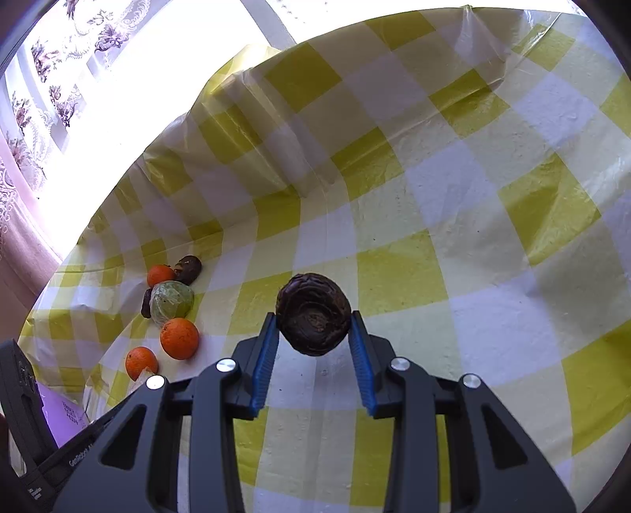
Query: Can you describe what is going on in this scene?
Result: A gripper with dark jaws and blue pads is at a dark, wrinkled, round object over a table covered with a yellow and white checked cloth. Some orange, green and dark fruit-like items lie in a group off to the left. Bright light comes in past a patterned curtain at the upper left.
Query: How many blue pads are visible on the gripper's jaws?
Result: Two
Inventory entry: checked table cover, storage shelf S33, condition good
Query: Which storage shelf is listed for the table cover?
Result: Shelf S33
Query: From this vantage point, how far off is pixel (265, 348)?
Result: Around 9 cm.
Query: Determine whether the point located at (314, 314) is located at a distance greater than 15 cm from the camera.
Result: No
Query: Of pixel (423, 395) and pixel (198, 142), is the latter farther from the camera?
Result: Yes
